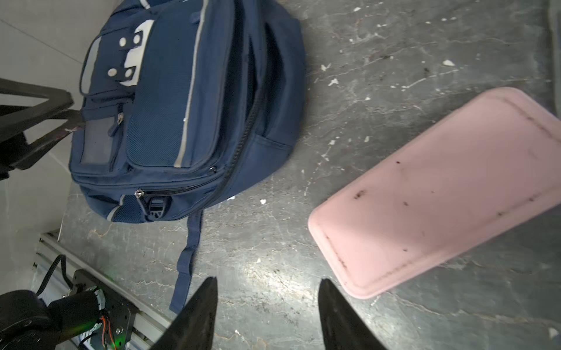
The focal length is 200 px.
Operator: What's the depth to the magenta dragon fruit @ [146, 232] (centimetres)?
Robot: No magenta dragon fruit in view.
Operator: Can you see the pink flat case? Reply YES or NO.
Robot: YES.
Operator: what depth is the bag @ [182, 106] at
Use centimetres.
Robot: About 25.4 cm.
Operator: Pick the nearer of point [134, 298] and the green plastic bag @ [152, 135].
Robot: Not in frame.
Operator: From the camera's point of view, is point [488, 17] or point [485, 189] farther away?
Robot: Point [488, 17].
